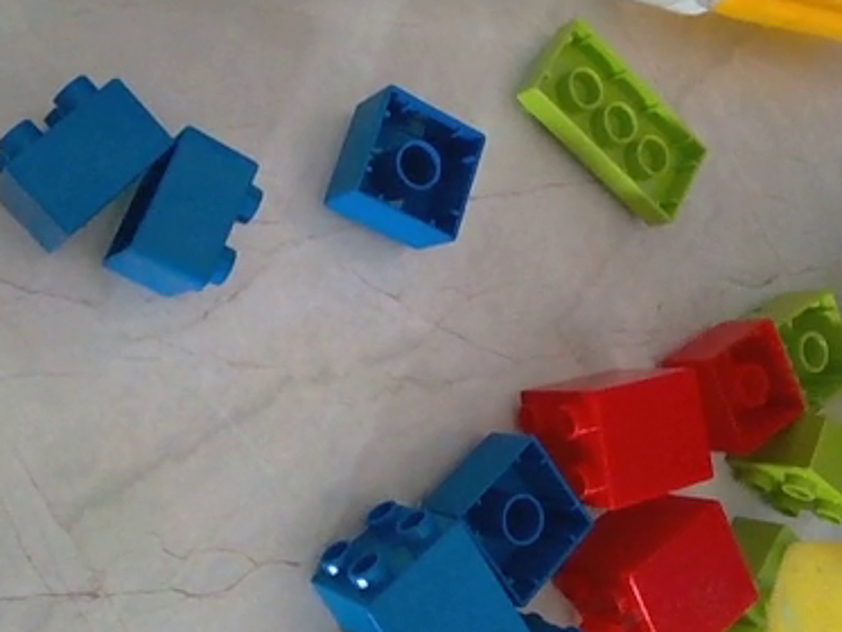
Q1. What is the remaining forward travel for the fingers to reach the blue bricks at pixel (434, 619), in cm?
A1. 8 cm

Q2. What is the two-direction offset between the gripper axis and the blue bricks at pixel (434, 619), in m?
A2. 0.03 m right, 0.09 m down

